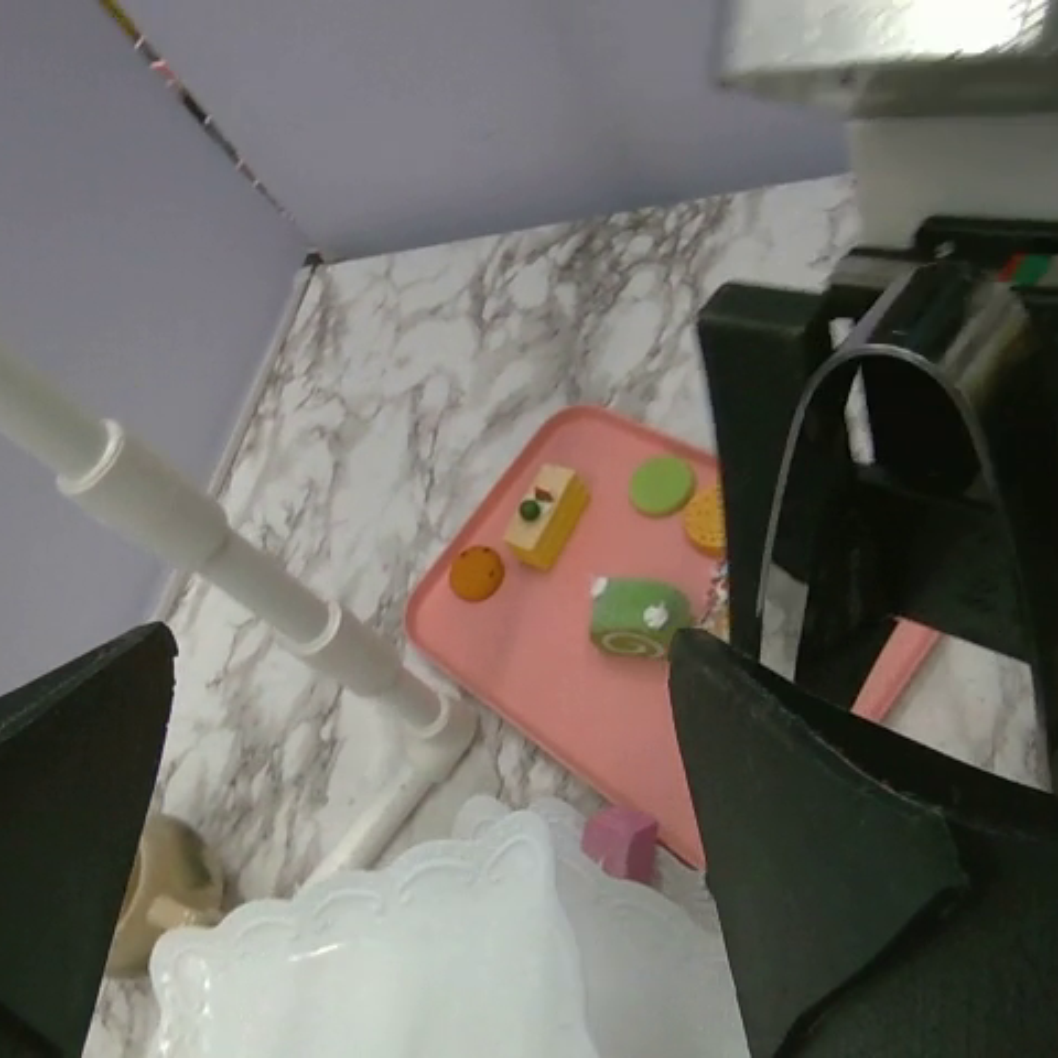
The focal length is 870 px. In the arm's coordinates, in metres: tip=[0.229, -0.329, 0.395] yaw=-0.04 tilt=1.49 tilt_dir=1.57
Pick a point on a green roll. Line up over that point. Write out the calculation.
Green roll: pixel (640, 616)
Spot straight below the gripper: (790, 965)
Offset right in the image ≈ -0.036 m
Offset up in the image ≈ 0.180 m
Image right, in the arm's axes = (cos(yaw), sin(yaw)) = (cos(-0.04), sin(-0.04)) = (0.999, -0.040)
Image up, in the arm's axes = (-sin(yaw), cos(yaw)) = (0.040, 0.999)
Move = offset right × image right + offset up × image up = -0.036 × (0.999, -0.040) + 0.180 × (0.040, 0.999) = (-0.029, 0.181) m
Goal = tip + move = (0.229, -0.329) + (-0.029, 0.181) = (0.200, -0.148) m
Distance to move = √((-0.029)² + 0.181²) = 0.183 m
Lined up already (within 0.02 m)? 0.183 ≥ 0.02, so no
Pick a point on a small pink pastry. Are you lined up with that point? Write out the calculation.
Small pink pastry: pixel (622, 838)
Spot straight below the gripper: (790, 965)
Offset right in the image ≈ -0.061 m
Offset up in the image ≈ 0.057 m
Image right, in the arm's axes = (cos(yaw), sin(yaw)) = (cos(-0.04), sin(-0.04)) = (0.999, -0.040)
Image up, in the arm's axes = (-sin(yaw), cos(yaw)) = (0.040, 0.999)
Move = offset right × image right + offset up × image up = -0.061 × (0.999, -0.040) + 0.057 × (0.040, 0.999) = (-0.059, 0.059) m
Goal = tip + move = (0.229, -0.329) + (-0.059, 0.059) = (0.170, -0.270) m
Distance to move = √((-0.059)² + 0.059²) = 0.083 m
Lined up (within 0.02 m)? 0.083 ≥ 0.02, so no
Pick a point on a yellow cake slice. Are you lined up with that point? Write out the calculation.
Yellow cake slice: pixel (545, 514)
Spot straight below the gripper: (790, 965)
Offset right in the image ≈ -0.092 m
Offset up in the image ≈ 0.276 m
Image right, in the arm's axes = (cos(yaw), sin(yaw)) = (cos(-0.04), sin(-0.04)) = (0.999, -0.040)
Image up, in the arm's axes = (-sin(yaw), cos(yaw)) = (0.040, 0.999)
Move = offset right × image right + offset up × image up = -0.092 × (0.999, -0.040) + 0.276 × (0.040, 0.999) = (-0.081, 0.279) m
Goal = tip + move = (0.229, -0.329) + (-0.081, 0.279) = (0.148, -0.050) m
Distance to move = √((-0.081)² + 0.279²) = 0.291 m
Lined up (within 0.02 m)? 0.291 ≥ 0.02, so no
